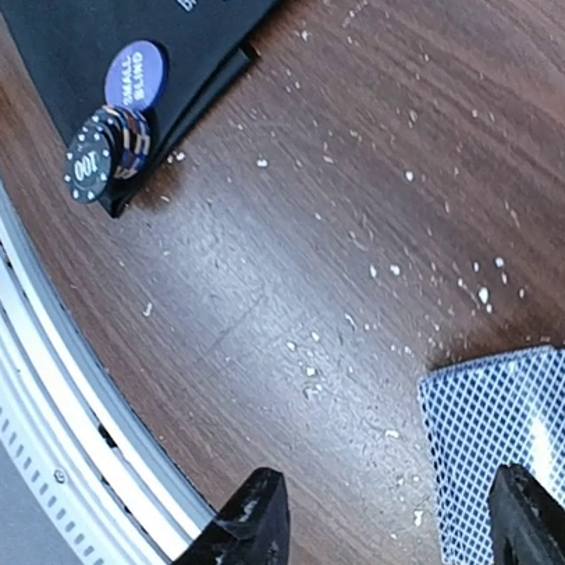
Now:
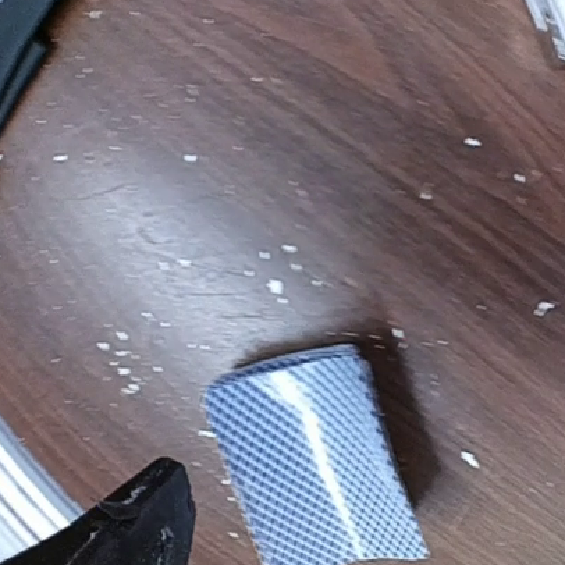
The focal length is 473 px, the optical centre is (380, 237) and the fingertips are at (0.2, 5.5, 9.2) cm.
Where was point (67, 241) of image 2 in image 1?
[261, 242]
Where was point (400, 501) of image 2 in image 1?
out of view
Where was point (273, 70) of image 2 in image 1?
[489, 107]
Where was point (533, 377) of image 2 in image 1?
out of view
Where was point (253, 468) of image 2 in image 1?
[461, 456]
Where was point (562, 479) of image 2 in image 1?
out of view
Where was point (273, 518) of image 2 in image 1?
[462, 510]
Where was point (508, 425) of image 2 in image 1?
out of view
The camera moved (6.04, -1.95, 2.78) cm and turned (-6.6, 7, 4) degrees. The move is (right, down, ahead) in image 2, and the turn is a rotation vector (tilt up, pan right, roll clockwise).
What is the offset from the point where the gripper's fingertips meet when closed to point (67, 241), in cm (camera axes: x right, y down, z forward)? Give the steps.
Same point in image 1: (261, 242)
Lens distortion: too large to triangulate
Estimated depth ~ 18.3 cm
Right of the camera ~ -14.3 cm
Down from the camera ~ 0.2 cm
From the fingertips = (right, down, depth) - fingertips = (-14.3, 0.2, 18.3) - (0.2, 5.5, 9.2) = (-14.5, -5.3, 9.1) cm
Between the fingers? no
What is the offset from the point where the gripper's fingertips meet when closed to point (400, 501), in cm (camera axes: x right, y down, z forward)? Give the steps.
Same point in image 1: out of view, so can't triangulate
Estimated depth ~ 14.6 cm
Right of the camera ~ 0.7 cm
Down from the camera ~ 9.1 cm
From the fingertips = (right, down, depth) - fingertips = (0.7, 9.1, 14.6) - (0.2, 5.5, 9.2) = (0.5, 3.6, 5.4) cm
Between the fingers? no
